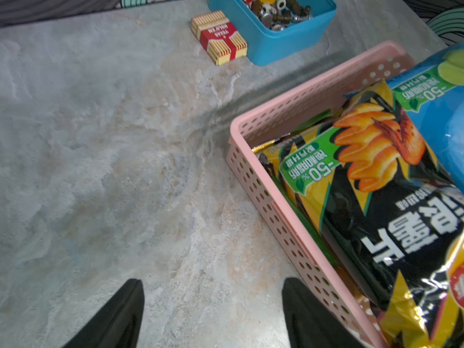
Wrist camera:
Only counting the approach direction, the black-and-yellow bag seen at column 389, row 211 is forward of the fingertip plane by 7.6 centimeters.
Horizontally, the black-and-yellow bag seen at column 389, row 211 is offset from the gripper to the right.
